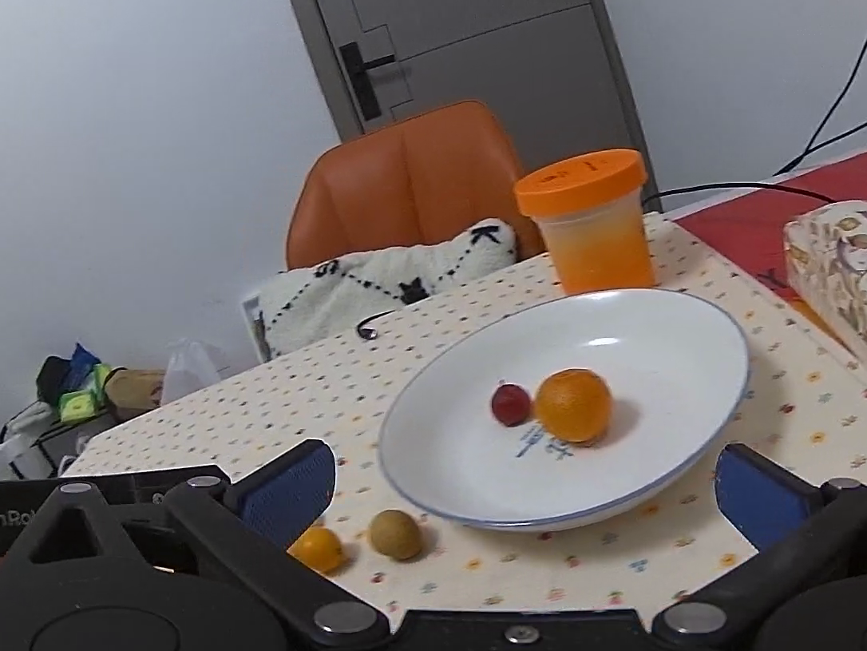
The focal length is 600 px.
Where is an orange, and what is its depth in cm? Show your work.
Pixel: (573, 401)
Opposite edges: (533, 406), (611, 406)
Apparent size = 611 - 533 = 78 px
Real size ~ 4.0 cm
Distance from the camera = focal length * real size / apparent size = 600 * 4.0 / 78 = 30.8 cm
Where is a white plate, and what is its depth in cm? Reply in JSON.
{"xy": [671, 357], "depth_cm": 33.7}
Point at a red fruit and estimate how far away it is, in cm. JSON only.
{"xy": [511, 404], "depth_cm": 34.0}
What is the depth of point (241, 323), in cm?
172.7
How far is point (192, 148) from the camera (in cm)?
152.7
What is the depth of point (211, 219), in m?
1.609
